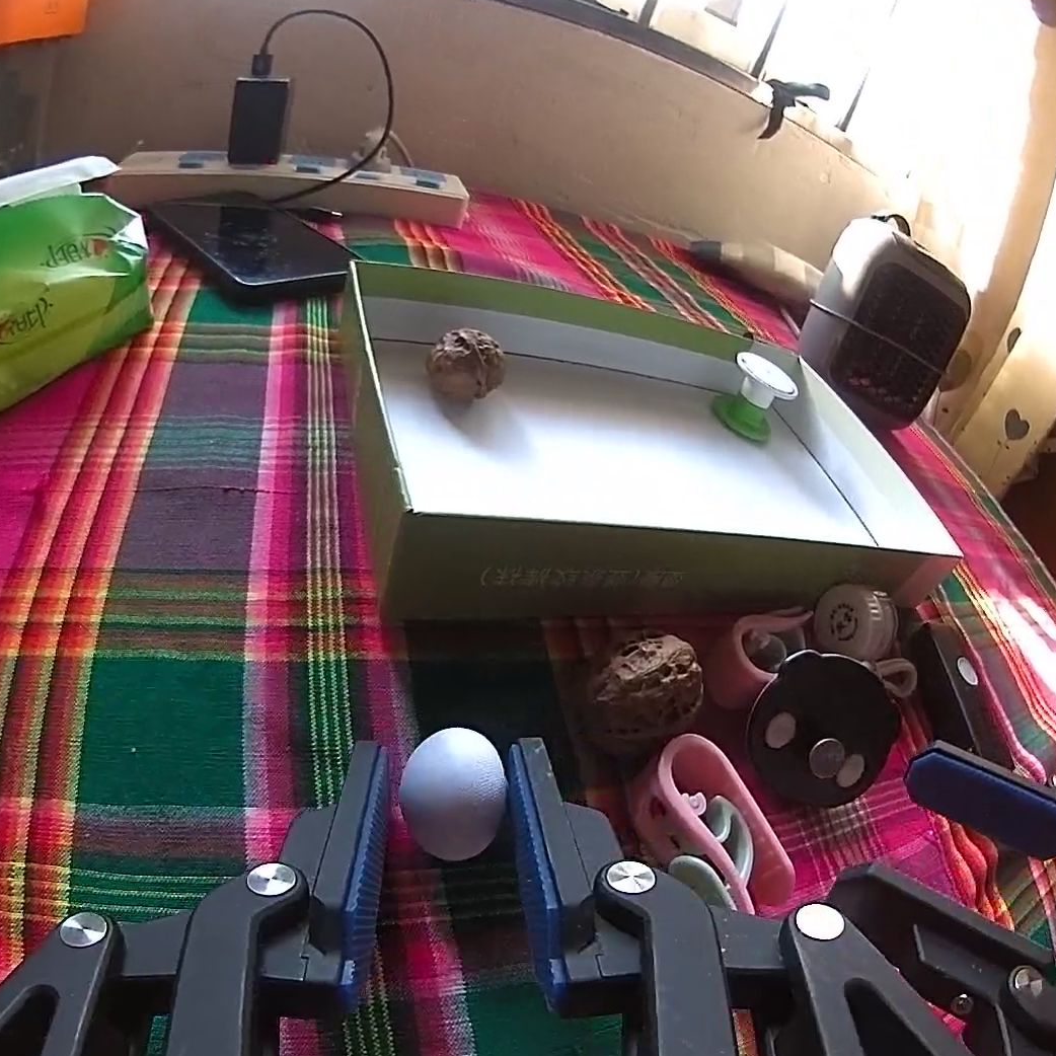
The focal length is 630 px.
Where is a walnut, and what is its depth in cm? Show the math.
Position in the image: (466, 361)
Opposite edges: (427, 365), (505, 365)
Size in pixels = 505 - 427 = 78 px
Real size ≈ 2.7 cm
Depth = focal length × real size / size in pixels = 630 × 2.7 / 78 = 21.8 cm
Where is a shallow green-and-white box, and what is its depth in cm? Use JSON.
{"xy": [590, 489], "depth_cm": 20.6}
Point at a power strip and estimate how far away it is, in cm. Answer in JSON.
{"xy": [151, 178], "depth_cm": 30.8}
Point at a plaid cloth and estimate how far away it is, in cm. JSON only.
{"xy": [39, 677], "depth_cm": 12.0}
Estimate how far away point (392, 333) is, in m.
0.236
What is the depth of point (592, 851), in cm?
8.6
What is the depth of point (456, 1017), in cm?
9.9
